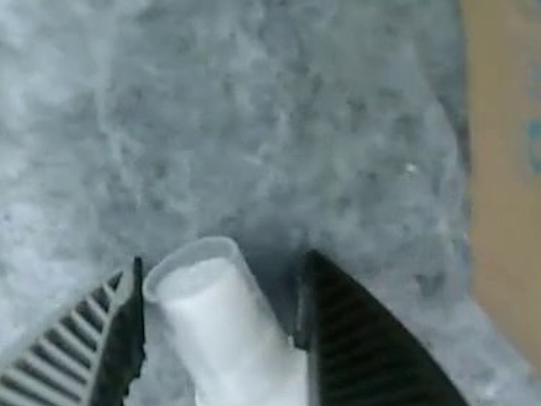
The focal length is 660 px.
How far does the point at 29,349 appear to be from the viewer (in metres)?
0.100

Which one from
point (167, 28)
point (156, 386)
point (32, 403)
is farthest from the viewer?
point (156, 386)

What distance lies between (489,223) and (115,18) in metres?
0.074

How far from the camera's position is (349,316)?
4.37 inches

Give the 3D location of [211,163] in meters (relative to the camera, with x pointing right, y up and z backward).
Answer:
(-0.011, 0.007, -0.119)

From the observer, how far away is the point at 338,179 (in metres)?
0.123

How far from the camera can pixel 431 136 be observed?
0.404ft

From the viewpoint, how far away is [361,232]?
0.127m

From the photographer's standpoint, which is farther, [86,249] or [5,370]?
[86,249]

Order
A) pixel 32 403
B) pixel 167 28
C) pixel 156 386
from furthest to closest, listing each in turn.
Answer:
pixel 156 386 > pixel 167 28 > pixel 32 403

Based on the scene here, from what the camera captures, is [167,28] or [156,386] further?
[156,386]

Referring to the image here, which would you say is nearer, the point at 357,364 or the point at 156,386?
the point at 357,364

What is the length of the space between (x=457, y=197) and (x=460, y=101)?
18 mm

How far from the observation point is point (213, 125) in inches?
4.59

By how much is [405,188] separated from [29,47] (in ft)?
0.236

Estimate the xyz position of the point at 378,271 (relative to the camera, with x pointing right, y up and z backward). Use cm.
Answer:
(2.1, -1.3, -13.0)

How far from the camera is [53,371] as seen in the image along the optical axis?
0.316 ft

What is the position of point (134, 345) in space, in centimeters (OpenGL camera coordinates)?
(-2.4, -2.5, -11.3)

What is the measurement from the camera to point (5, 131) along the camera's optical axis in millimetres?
112

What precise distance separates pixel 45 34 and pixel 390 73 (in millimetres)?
60

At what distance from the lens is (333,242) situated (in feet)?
0.417

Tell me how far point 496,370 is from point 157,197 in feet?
0.261

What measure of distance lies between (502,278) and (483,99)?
0.030 m
